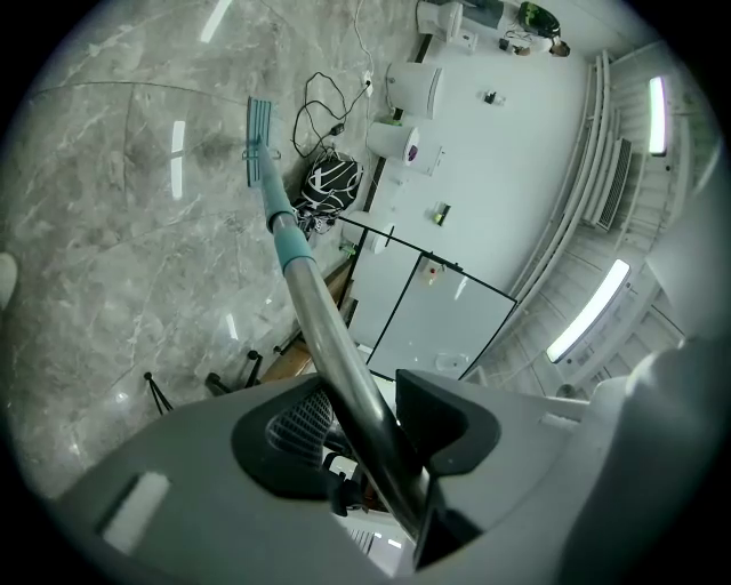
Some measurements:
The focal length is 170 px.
Q1. What's the range from the camera to the surface at (250, 274)?
A. 0.82 metres
B. 0.21 metres
C. 0.42 metres
A1. A. 0.82 metres

Q2. I need to know which is nearer the camera, the surface at (223, 185) or the surface at (456, 198).
A. the surface at (223, 185)
B. the surface at (456, 198)
A2. A. the surface at (223, 185)

Q3. Please tell me the depth of the surface at (439, 237) as seen from the camera.
A. 9.39 metres
B. 2.25 metres
C. 3.62 metres
D. 5.83 metres
A3. B. 2.25 metres

Q4. Could you check which is nearer to the camera, the surface at (385, 173) or the surface at (416, 143)?
A. the surface at (385, 173)
B. the surface at (416, 143)
A4. B. the surface at (416, 143)

